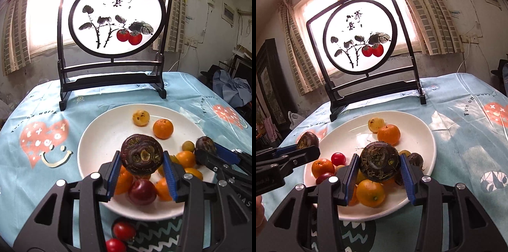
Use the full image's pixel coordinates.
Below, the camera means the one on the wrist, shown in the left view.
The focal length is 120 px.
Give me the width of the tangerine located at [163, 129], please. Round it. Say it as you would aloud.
Two inches

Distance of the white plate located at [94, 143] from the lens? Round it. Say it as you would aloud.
Nine inches

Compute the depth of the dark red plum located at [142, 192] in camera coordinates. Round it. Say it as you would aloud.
Five inches

